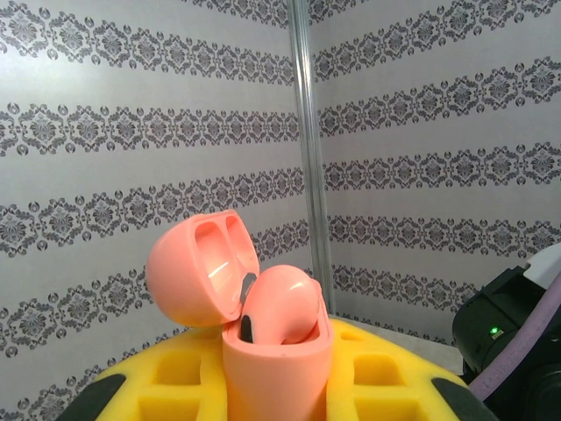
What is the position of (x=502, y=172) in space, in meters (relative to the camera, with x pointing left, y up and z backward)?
(-0.409, 0.074, -0.612)

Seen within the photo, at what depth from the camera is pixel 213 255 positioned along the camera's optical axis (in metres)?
0.077

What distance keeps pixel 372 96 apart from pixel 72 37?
22.63 inches

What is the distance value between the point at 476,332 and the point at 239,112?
638 millimetres

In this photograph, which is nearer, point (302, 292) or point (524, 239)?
point (302, 292)

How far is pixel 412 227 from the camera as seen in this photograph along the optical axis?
750mm

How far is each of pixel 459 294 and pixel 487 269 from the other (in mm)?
79

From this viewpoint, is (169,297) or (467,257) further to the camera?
(467,257)

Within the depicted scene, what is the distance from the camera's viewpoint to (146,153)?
596 mm

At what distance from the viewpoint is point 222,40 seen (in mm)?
706

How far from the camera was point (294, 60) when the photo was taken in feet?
2.802

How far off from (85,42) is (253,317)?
61.0cm

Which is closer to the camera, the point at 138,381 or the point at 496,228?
the point at 138,381

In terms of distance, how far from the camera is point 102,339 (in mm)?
548

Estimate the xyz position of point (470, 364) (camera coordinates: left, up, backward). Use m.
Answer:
(-0.122, -0.094, -0.212)

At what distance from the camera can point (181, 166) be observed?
64.6 cm

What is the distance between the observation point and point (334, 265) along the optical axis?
0.917m

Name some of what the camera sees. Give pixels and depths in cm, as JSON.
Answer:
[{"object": "glossy coral-pink charging case", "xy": [276, 351], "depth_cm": 5.7}]
